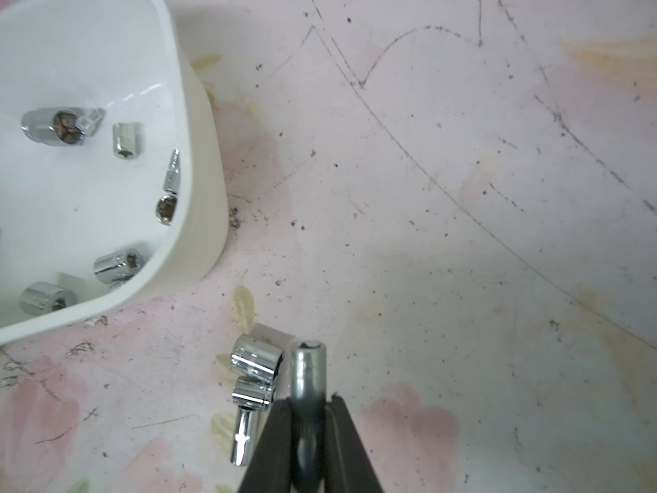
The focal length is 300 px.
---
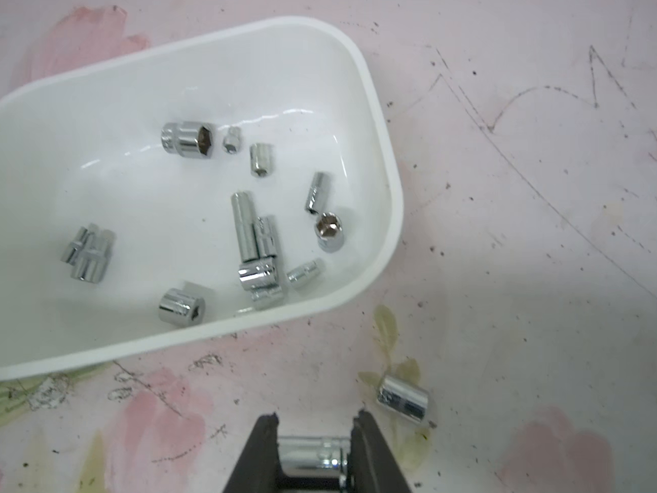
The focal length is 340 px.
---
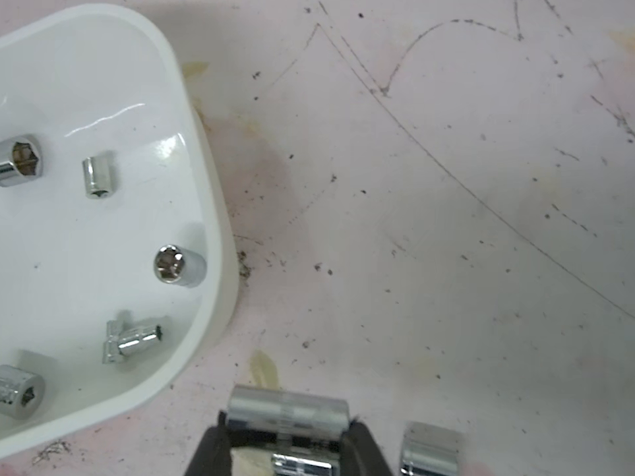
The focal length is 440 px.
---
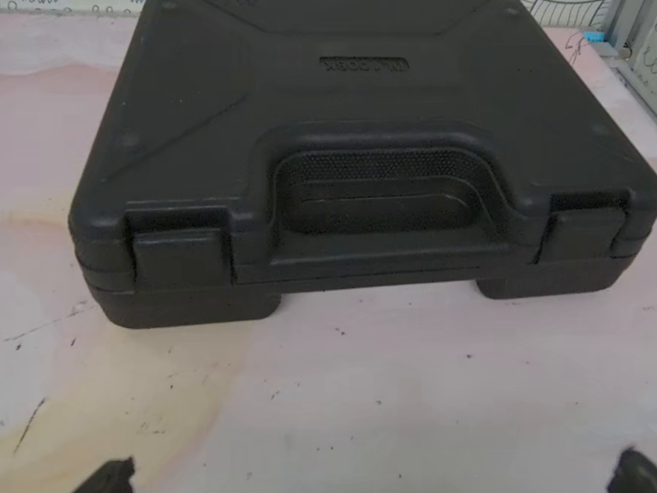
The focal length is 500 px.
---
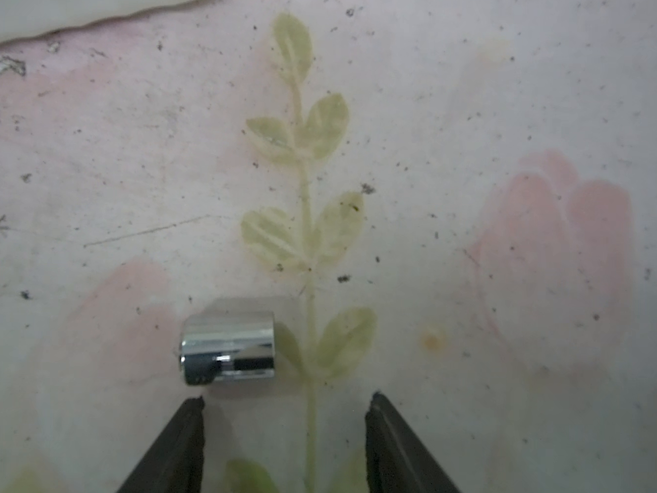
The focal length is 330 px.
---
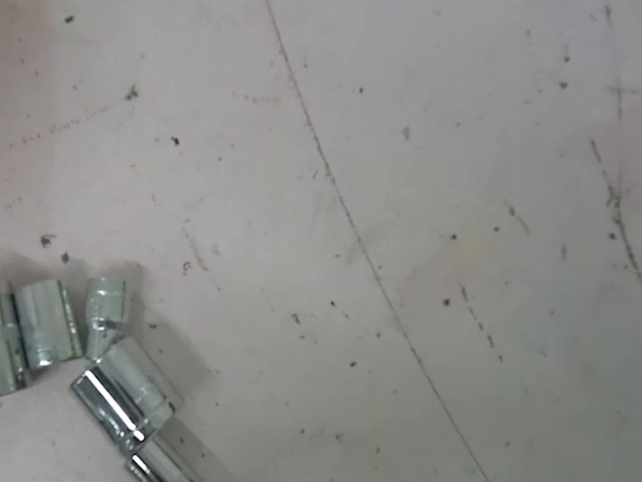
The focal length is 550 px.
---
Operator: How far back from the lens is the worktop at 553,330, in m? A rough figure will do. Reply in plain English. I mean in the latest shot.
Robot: The worktop at 553,330 sits about 0.16m away.
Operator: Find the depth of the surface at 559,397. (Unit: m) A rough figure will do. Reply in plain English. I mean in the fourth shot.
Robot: I'd estimate 0.21m.
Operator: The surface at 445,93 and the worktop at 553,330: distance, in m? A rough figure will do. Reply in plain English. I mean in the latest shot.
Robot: The distance is about 0.07m.
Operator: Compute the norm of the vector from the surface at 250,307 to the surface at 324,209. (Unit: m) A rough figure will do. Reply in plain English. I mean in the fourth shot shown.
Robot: That's roughly 0.05m.
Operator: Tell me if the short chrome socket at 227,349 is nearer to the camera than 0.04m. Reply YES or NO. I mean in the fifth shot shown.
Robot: NO
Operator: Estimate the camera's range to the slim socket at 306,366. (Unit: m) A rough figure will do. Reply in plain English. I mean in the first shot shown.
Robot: I'd say 0.09m.
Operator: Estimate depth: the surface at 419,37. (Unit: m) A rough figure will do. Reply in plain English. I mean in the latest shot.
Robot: I'd estimate 0.17m.
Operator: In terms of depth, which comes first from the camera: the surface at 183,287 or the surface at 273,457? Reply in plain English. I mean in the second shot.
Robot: The surface at 273,457 is nearer the lens.
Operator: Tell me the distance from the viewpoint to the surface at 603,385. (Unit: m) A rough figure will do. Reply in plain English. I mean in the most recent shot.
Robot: The surface at 603,385 sits about 0.16m away.
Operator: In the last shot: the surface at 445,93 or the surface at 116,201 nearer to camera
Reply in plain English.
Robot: Looks like the surface at 116,201.
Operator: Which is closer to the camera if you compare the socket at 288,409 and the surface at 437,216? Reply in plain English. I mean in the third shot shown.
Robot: The socket at 288,409.
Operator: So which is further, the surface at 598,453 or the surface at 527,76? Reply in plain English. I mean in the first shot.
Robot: Looks like the surface at 527,76.
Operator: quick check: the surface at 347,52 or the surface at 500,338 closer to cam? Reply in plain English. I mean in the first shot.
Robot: The surface at 500,338, by the look of it.
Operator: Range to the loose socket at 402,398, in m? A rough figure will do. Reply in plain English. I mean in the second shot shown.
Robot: The depth is 0.19m.
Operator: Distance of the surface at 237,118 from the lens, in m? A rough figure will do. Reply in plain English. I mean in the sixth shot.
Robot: It's roughly 0.15m from the lens.
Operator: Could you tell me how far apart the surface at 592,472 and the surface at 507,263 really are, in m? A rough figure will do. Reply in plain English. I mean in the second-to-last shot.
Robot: approx 0.06m
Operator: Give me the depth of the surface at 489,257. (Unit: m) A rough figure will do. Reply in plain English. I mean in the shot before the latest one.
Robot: That's 0.12m.
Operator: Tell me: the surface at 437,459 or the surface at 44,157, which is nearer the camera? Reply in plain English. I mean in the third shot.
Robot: Pretty sure it's the surface at 437,459.
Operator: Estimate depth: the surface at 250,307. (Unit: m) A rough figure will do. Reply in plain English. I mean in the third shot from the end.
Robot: About 0.21m from the camera.
